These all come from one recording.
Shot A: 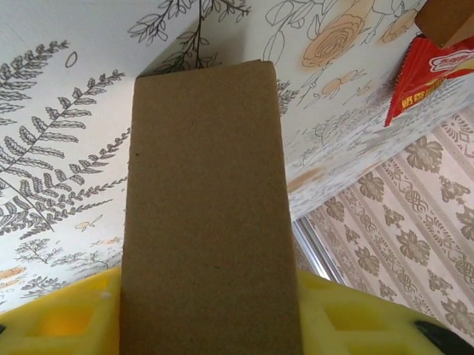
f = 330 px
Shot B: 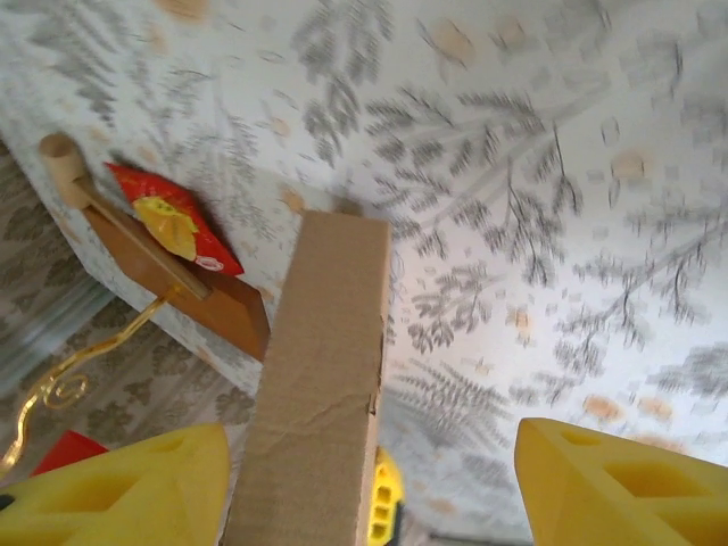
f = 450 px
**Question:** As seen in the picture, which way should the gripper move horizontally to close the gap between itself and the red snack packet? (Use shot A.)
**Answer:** right

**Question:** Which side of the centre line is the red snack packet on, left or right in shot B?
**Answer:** left

